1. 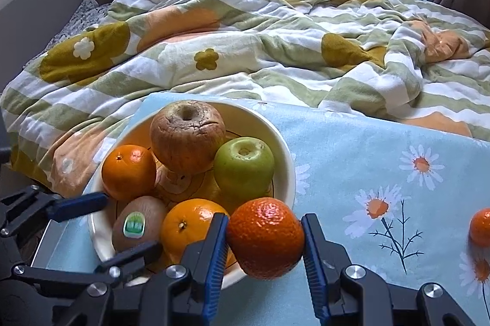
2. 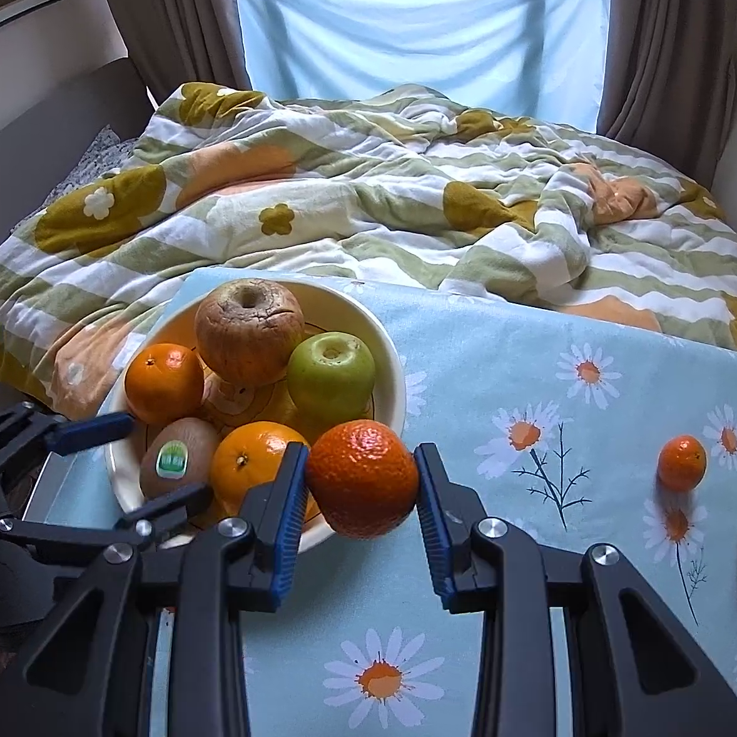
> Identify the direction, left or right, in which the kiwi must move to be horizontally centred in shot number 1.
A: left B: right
B: right
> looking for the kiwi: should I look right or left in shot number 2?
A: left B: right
A: left
